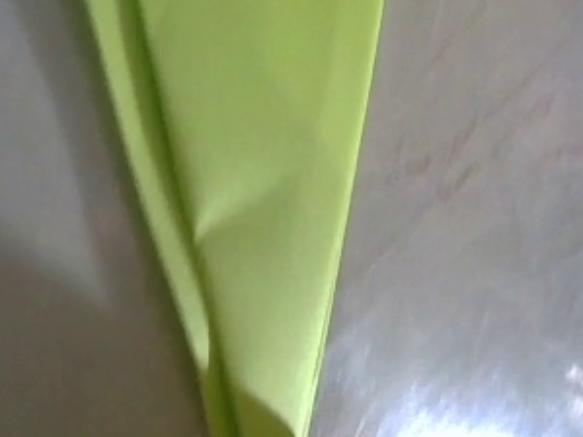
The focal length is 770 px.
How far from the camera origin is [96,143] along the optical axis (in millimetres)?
64

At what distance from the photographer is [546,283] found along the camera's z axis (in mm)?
123

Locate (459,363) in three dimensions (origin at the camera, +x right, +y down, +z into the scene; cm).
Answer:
(2.5, 2.1, 11.1)

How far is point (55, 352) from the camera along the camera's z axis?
6.7 centimetres

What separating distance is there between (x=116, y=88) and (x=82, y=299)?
0.72 inches

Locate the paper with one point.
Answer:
(256, 39)

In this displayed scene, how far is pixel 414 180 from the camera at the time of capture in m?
0.09

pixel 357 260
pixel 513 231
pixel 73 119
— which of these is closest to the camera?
pixel 73 119

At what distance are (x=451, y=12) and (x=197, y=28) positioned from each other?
0.04 m

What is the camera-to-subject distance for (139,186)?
0.07 metres

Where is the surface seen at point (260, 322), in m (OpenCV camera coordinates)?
(-0.003, 0.011, 0.081)

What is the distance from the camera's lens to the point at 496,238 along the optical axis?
4.27 inches

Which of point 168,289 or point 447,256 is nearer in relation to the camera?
point 168,289

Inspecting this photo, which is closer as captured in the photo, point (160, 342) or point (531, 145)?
point (160, 342)

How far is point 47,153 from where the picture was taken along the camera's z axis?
61mm

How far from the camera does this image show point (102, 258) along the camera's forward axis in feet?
0.22

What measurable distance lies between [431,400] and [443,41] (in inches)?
2.00
